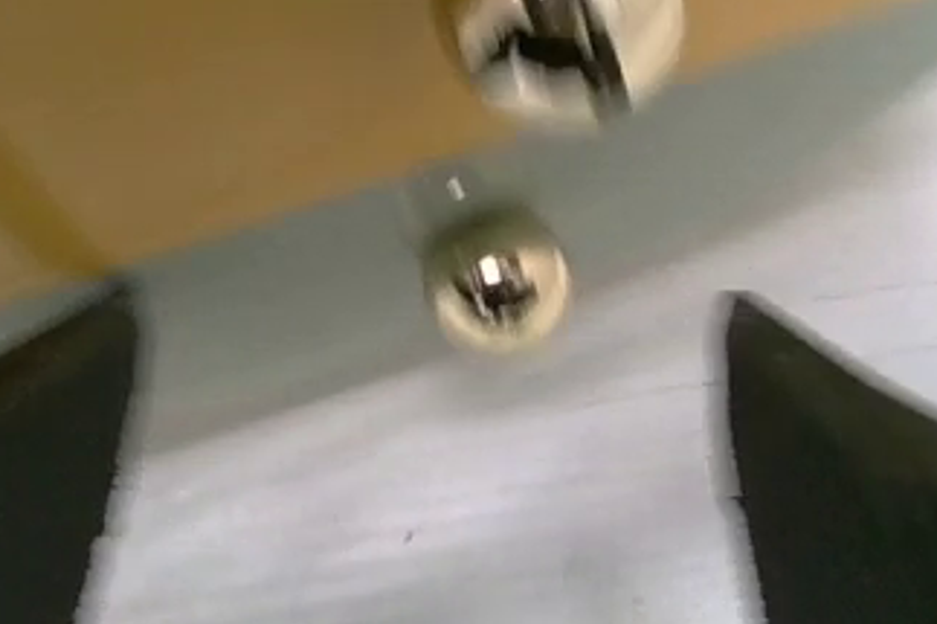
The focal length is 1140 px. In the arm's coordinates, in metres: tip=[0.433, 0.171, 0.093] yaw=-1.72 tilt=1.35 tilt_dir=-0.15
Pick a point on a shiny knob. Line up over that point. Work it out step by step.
Shiny knob: pixel (555, 4)
Where the gripper would land: (439, 459)
Error right in the picture ~ 0.014 m
Error up in the picture ~ 0.008 m
Picture right, in the arm's axes = (cos(yaw), sin(yaw)) = (cos(-1.72), sin(-1.72)) = (-0.149, -0.989)
Picture up, in the arm's axes = (-sin(yaw), cos(yaw)) = (0.989, -0.149)
Move = error right * picture right + error up * picture up = 0.014 * (-0.149, -0.989) + 0.008 * (0.989, -0.149) = (0.006, -0.015) m
New position = tip + move = (0.433, 0.171) + (0.006, -0.015) = (0.439, 0.156) m
Length of the move = sqrt(0.006**2 + (-0.015)**2) = 0.016 m
Lined up before the move (within 0.02 m)? 0.016 < 0.02, so yes
